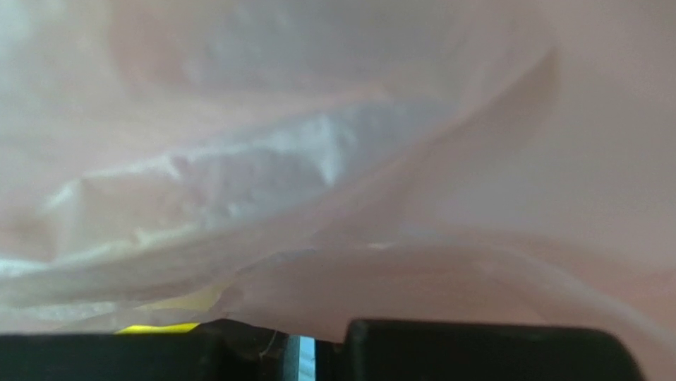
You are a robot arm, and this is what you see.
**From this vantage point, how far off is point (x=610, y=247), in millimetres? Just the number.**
138

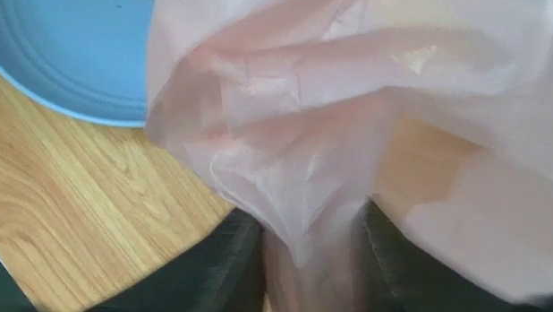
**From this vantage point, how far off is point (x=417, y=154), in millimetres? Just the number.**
145

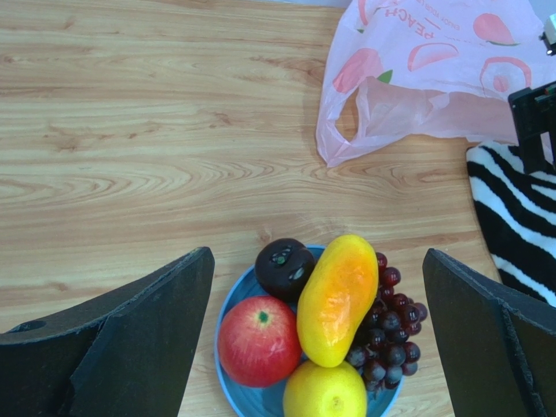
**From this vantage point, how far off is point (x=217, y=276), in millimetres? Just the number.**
421

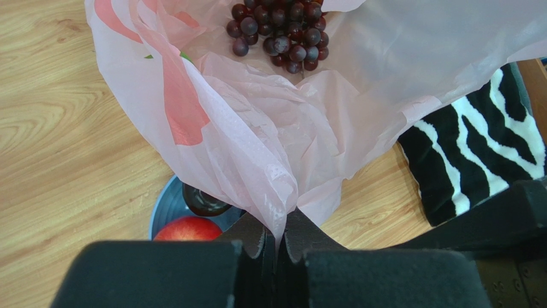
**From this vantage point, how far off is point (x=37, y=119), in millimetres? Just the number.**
304

